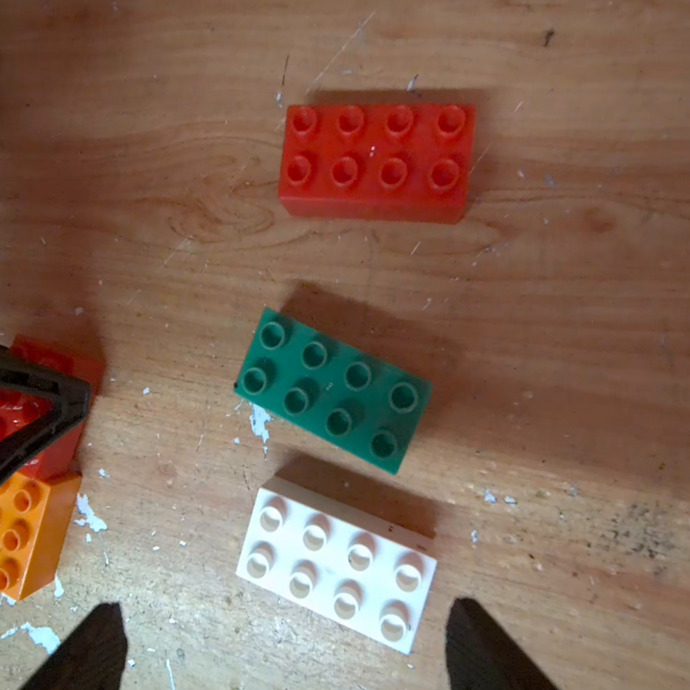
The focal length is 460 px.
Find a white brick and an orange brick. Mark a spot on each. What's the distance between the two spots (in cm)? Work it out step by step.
White brick: at (337, 566), depth ~ 15.7 cm
Orange brick: at (17, 532), depth ~ 19.1 cm
Difference in the image plane ~ 13.0 cm
Depth difference = 19.1 - 15.7 = 3.4 cm
Straight-line distance = sqrt(difference in the image plane**2 + depth difference**2) = sqrt(13.0**2 + 3.4**2) = 13.4 cm
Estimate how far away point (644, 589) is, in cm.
15.1
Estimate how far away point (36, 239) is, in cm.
21.4
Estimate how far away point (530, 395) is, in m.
0.16
